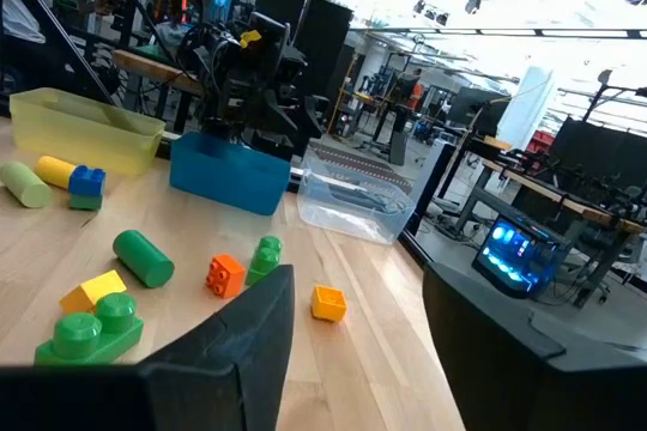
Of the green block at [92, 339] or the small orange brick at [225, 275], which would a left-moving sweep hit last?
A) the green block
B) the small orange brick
A
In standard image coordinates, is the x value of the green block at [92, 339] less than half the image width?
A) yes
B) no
A
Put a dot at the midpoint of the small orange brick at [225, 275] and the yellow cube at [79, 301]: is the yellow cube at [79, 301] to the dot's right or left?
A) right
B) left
B
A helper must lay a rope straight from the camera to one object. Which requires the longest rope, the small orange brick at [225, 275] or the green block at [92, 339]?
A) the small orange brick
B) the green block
A
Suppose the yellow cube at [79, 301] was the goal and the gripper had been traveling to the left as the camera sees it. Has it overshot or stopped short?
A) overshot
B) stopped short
B
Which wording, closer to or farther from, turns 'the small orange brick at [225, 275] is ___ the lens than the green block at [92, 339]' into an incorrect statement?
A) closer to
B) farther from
A
